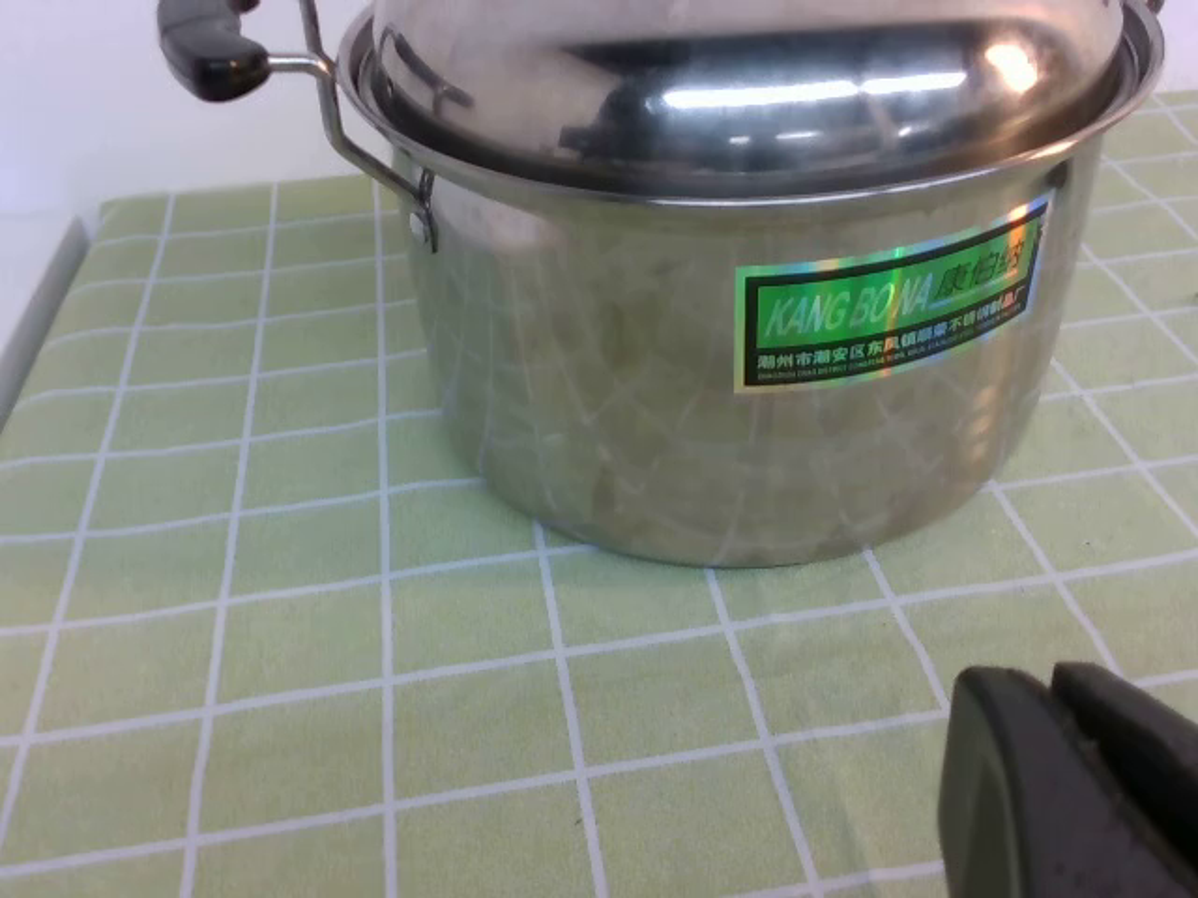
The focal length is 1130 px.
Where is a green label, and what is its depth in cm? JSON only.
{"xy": [884, 292], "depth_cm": 26.3}
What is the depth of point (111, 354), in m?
0.450
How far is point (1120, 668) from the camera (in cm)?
29.4
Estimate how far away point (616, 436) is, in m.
0.300
